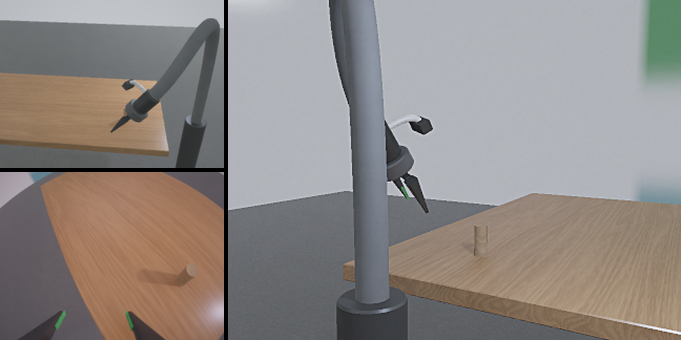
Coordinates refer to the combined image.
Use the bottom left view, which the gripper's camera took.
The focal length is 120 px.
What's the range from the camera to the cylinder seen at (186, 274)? 6.9 inches.
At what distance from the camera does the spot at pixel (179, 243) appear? 10.4 inches.
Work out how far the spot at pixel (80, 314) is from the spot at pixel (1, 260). 63.3 inches.
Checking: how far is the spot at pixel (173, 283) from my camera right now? 8.7 inches.
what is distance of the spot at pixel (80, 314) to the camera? 34.9 inches.
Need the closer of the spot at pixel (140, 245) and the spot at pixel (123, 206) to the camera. The spot at pixel (140, 245).
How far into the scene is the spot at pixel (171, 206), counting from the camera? 13.1 inches.
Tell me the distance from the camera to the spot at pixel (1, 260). 53.2 inches.
